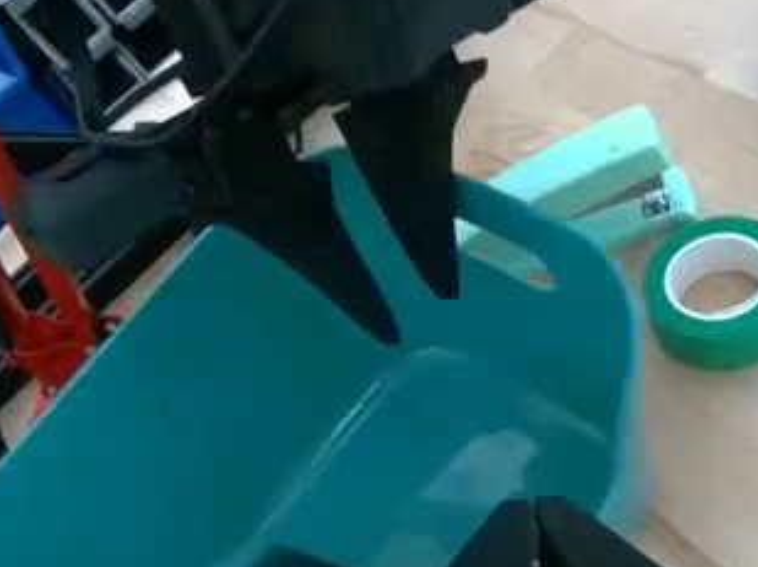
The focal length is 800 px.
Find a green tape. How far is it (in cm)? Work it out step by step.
Location: (719, 339)
Edges: (722, 217), (722, 369)
Apparent size = 369 - 217 = 152 px
True size ≈ 6.5 cm
Depth = focal length · true size / apparent size = 800 · 6.5 / 152 = 34.2 cm
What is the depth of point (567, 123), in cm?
43.1
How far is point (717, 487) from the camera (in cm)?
30.8
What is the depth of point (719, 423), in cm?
32.0
